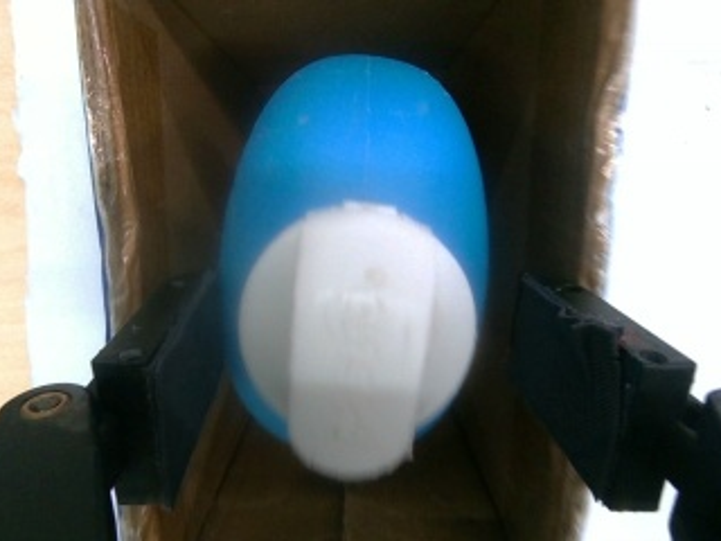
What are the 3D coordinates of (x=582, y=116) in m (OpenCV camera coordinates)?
(0.043, -0.030, 0.098)

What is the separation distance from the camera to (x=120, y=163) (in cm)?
9.6

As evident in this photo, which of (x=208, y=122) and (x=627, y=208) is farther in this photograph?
(x=627, y=208)

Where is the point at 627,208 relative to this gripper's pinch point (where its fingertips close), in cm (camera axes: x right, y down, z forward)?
(13.6, -3.9, 14.7)

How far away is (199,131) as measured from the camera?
142mm

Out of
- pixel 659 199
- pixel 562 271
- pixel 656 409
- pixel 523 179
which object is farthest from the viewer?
pixel 659 199

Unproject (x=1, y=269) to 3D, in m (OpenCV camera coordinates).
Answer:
(-0.219, -0.001, 0.278)

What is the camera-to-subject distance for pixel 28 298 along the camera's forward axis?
0.903 feet

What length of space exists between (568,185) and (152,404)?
0.09 metres

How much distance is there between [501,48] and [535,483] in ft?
0.38

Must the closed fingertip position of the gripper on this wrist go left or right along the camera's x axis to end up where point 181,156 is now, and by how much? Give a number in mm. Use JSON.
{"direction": "left", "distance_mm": 48}

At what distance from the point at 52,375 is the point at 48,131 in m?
0.14

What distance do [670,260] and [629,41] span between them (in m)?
0.21

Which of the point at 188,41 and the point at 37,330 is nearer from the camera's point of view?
the point at 188,41

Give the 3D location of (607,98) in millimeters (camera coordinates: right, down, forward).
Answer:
(45, -32, 93)

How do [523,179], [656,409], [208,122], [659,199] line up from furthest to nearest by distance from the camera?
[659,199] > [208,122] > [523,179] > [656,409]

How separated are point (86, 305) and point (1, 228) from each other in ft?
0.24

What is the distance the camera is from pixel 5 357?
286 millimetres

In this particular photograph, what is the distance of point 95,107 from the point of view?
0.300 ft

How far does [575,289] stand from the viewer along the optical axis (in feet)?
0.28

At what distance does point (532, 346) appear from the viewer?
3.52 inches

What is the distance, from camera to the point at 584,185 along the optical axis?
0.321 feet

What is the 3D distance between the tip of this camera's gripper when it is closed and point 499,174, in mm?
62

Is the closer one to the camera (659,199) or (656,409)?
(656,409)

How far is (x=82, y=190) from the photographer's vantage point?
0.851 feet

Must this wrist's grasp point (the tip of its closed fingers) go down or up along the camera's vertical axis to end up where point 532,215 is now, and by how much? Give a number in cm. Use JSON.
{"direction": "up", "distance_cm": 2.0}

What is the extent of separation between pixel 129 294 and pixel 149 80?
0.05 metres
